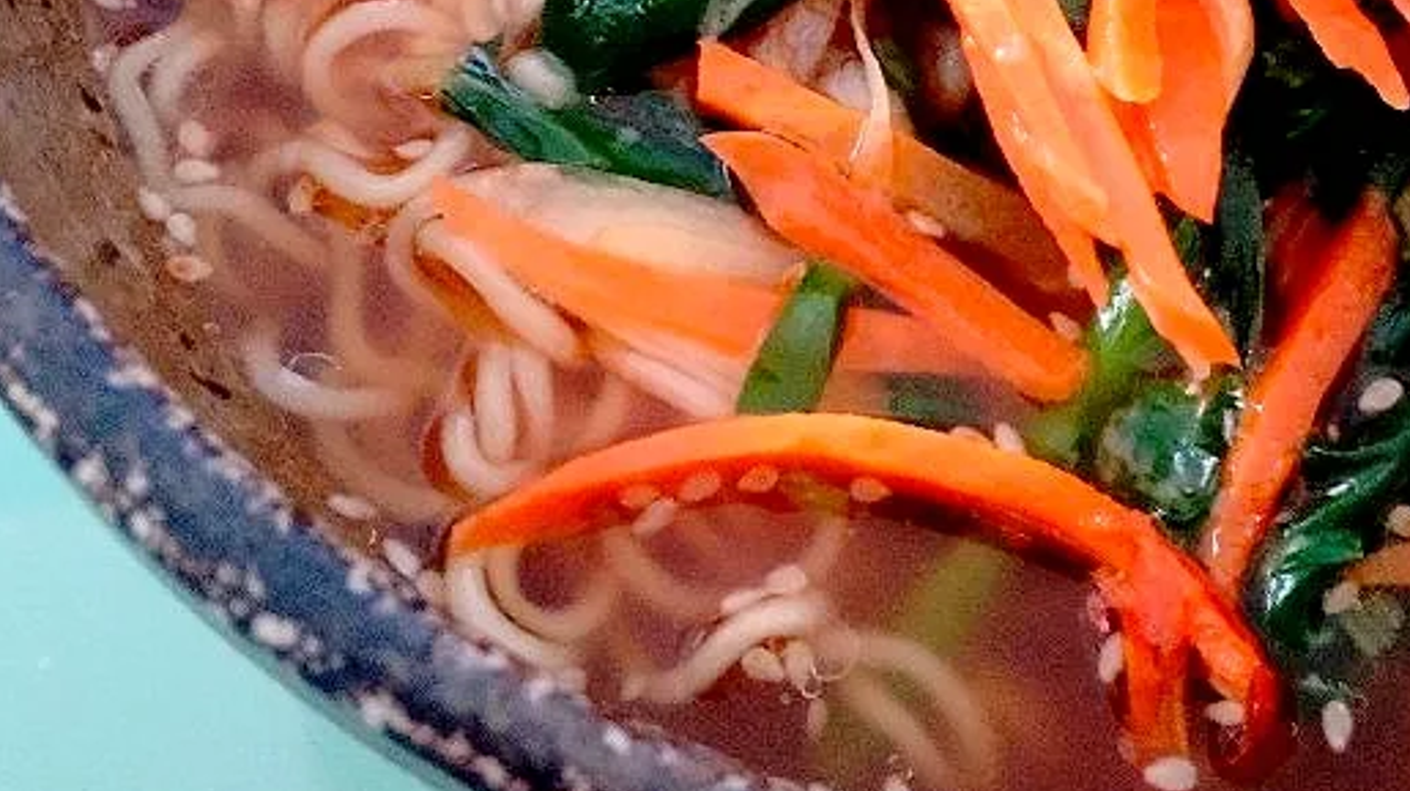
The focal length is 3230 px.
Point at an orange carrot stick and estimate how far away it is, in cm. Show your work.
Position in the image: (926, 477)
Opposite edges: (483, 504), (1249, 630)
Span in pixels = sqrt((1249 - 483)^2 + (630 - 504)^2) = 776 px
Real span: about 6.0 cm
Depth = focal length * real span / span in pixels = 3230 * 6.0 / 776 = 25.0 cm
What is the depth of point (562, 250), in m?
0.263
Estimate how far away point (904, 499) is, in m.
0.259
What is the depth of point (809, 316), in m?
0.259
